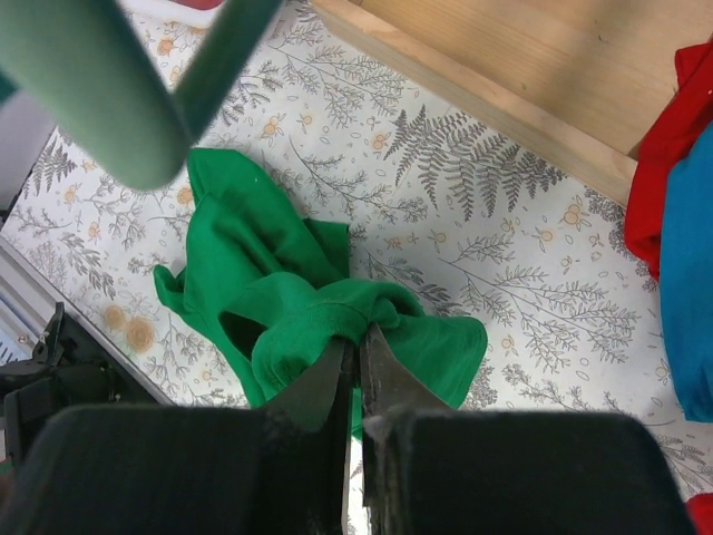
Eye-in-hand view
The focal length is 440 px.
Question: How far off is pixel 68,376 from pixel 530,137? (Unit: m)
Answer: About 0.485 m, straight-line.

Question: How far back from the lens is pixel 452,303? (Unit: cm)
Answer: 38.7 cm or so.

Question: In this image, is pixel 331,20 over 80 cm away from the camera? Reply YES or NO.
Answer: NO

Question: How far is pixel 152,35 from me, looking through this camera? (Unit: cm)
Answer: That's 49.0 cm.

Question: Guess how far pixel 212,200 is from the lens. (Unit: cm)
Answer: Depth: 38.6 cm.

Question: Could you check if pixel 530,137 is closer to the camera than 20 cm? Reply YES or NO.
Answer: NO

